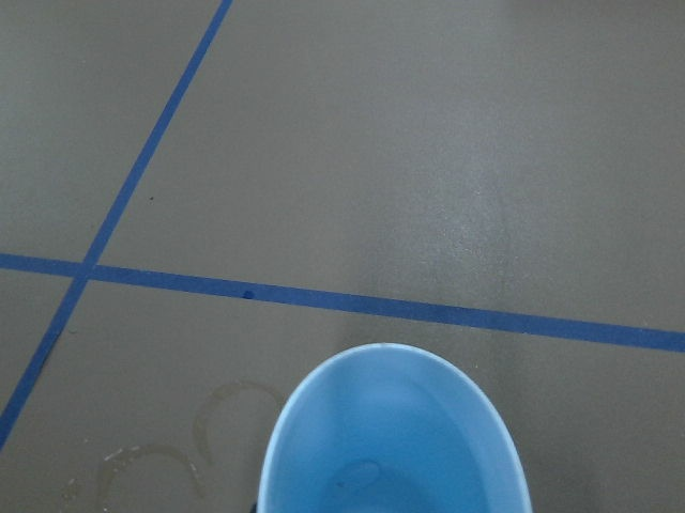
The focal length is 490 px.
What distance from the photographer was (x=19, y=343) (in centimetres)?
27.6

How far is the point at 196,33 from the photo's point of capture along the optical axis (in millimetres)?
406

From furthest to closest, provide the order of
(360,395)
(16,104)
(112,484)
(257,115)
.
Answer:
(16,104) → (257,115) → (112,484) → (360,395)

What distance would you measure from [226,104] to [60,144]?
0.124 meters

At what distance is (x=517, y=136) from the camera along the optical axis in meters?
0.308

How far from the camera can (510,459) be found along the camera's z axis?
0.443ft

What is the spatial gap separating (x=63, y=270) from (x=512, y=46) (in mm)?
334

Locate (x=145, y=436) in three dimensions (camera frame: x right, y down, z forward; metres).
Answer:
(-0.097, 0.089, 0.241)

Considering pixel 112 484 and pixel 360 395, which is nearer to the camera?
pixel 360 395

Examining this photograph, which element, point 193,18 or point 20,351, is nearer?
point 20,351

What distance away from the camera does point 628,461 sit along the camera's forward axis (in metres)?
0.209

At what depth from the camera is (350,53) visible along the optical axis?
1.207 ft

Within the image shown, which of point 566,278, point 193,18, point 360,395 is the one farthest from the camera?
point 193,18

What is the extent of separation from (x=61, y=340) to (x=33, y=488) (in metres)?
0.076

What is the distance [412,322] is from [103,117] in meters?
0.278

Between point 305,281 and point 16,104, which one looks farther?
point 16,104

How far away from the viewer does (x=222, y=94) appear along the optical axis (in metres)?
0.363

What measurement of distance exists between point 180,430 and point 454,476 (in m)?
0.139

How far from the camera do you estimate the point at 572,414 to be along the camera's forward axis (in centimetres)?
22.2

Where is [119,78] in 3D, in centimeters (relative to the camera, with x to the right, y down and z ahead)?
(-17.6, -13.9, 38.8)

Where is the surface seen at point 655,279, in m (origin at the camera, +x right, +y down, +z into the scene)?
(0.158, 0.013, 0.249)

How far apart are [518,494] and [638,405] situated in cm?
12.3

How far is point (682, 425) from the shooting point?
0.214 m
